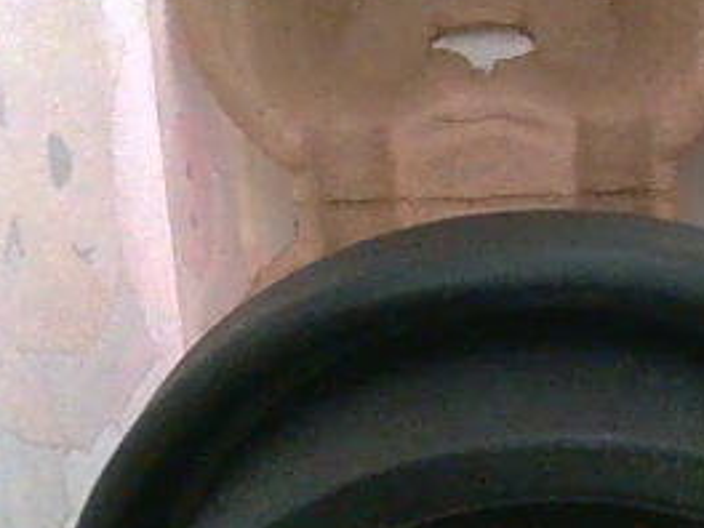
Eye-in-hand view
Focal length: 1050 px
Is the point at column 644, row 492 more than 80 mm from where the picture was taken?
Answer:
No.
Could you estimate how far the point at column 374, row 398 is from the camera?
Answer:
75 mm.
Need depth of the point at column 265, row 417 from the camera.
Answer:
83 mm.
